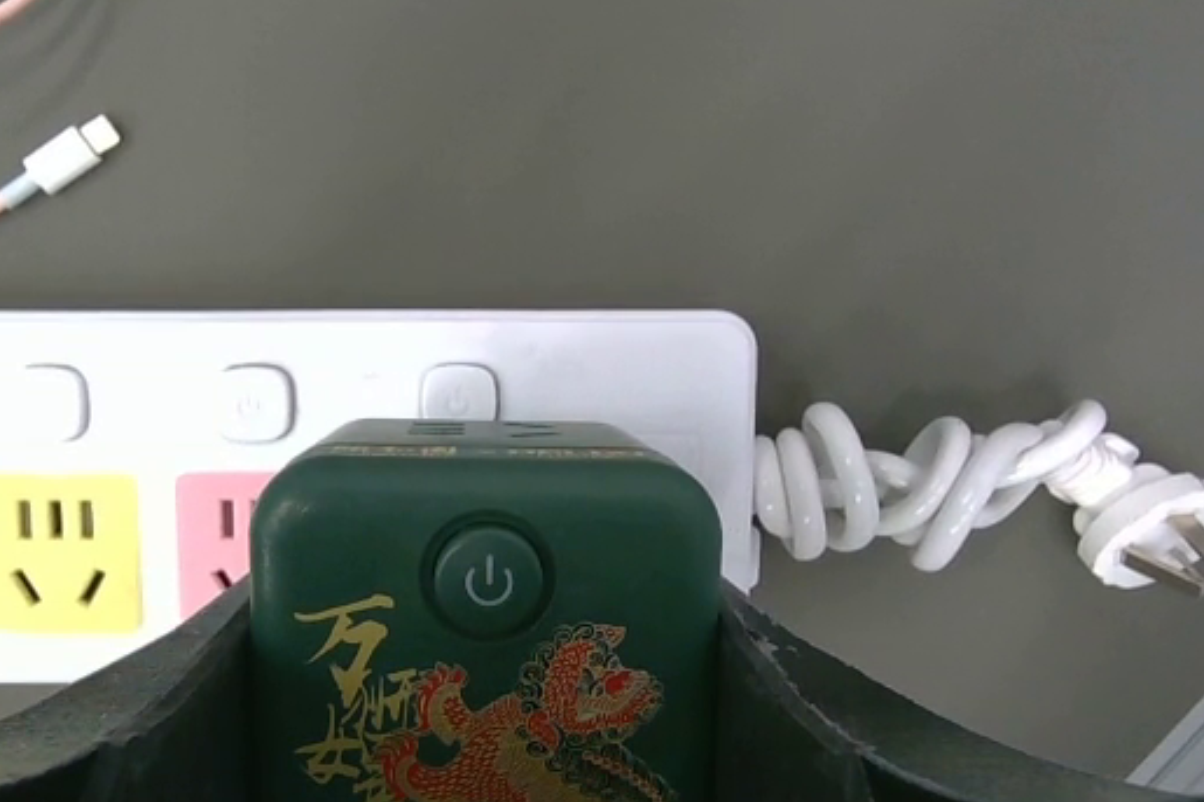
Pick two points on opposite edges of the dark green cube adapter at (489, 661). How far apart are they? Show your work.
Real size: about 5.5 cm
Endpoints: (255, 661), (714, 661)
Size in pixels = 714 - 255 = 459 px
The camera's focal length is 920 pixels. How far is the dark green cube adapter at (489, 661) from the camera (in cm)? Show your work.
Depth = focal length * real size / size in pixels = 920 * 5.5 / 459 = 11.0 cm
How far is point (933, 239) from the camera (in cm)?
21.3
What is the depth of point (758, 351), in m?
0.215
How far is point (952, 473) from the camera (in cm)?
19.6
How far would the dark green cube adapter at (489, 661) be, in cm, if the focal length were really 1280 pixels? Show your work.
Depth = focal length * real size / size in pixels = 1280 * 5.5 / 459 = 15.3 cm
